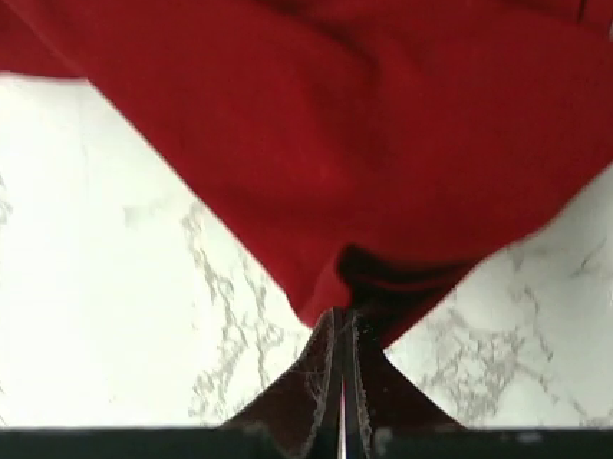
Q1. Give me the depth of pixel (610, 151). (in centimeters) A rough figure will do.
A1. 16

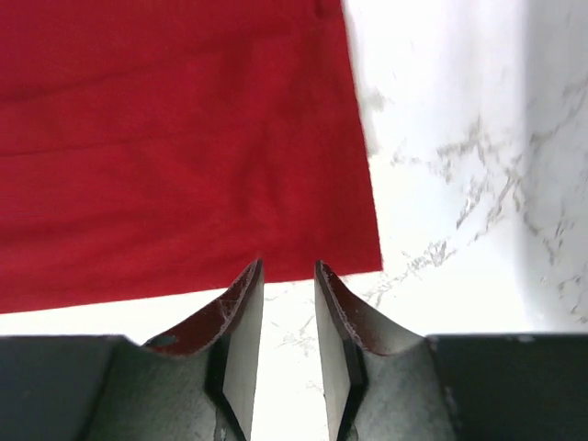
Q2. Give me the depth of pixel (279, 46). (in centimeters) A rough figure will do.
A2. 17

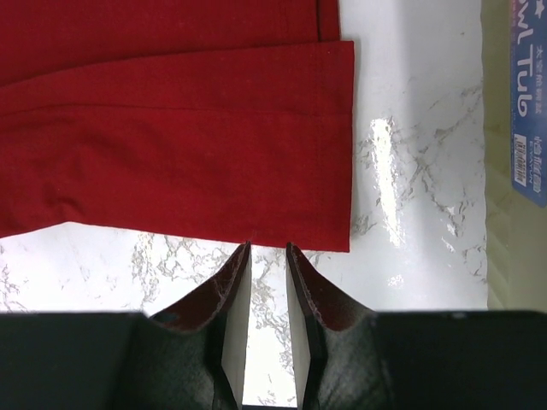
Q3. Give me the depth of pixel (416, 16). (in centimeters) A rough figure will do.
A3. 17

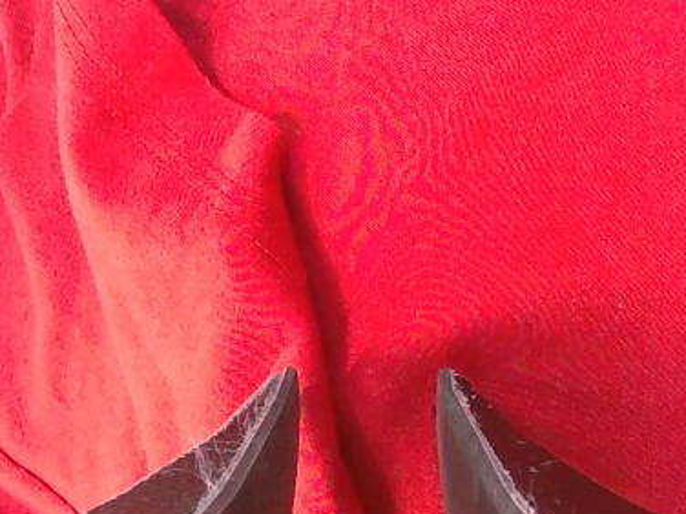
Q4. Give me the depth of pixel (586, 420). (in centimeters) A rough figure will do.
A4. 13

